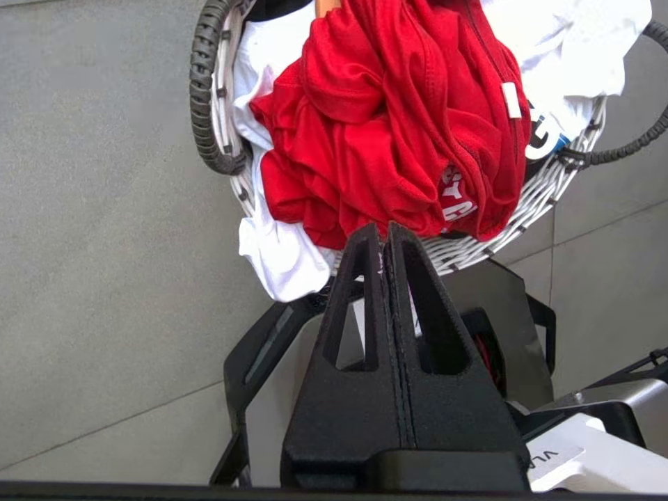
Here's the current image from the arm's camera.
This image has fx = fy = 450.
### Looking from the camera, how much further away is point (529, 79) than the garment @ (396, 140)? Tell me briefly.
9.8 centimetres behind.

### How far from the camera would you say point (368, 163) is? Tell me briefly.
Maybe 28.4 centimetres.

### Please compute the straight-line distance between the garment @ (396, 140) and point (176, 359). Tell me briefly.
I'd say 66.2 centimetres.

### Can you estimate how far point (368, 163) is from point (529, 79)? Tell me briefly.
19.8 centimetres

